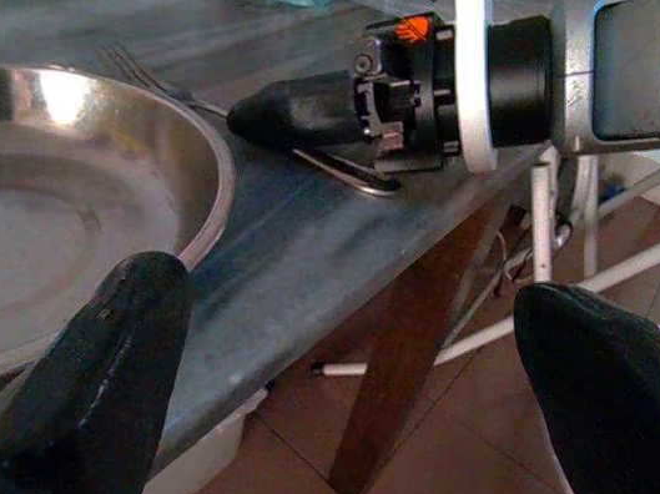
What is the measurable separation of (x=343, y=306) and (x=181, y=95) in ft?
0.467

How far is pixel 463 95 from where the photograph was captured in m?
0.176

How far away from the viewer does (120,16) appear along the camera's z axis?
13.39 inches

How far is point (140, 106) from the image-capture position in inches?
7.80

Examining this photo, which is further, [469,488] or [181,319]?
[469,488]

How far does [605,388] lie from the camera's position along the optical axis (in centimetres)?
7.3

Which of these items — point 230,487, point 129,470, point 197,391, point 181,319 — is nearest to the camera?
point 129,470

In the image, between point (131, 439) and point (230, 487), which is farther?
point (230, 487)

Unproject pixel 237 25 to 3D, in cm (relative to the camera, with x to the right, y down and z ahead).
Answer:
(-6.7, -16.1, 36.7)

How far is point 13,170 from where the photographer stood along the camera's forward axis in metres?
0.188

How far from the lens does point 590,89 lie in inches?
6.34

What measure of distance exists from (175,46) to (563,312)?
0.968 feet

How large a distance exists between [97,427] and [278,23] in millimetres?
381

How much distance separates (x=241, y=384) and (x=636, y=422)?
100 mm

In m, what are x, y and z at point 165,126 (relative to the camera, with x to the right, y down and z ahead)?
(-0.064, -0.046, 0.194)

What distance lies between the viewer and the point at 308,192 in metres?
0.208

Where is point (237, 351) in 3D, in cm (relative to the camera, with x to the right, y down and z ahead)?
(-2.7, 3.0, 14.4)

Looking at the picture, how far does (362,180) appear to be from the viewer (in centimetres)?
21.7

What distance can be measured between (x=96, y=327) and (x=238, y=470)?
2.758 ft

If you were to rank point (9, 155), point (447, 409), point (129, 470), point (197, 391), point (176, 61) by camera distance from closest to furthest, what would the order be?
1. point (129, 470)
2. point (197, 391)
3. point (9, 155)
4. point (176, 61)
5. point (447, 409)

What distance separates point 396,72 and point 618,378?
14.1 cm

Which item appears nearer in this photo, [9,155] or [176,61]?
[9,155]

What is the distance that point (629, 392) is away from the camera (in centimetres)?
6.8
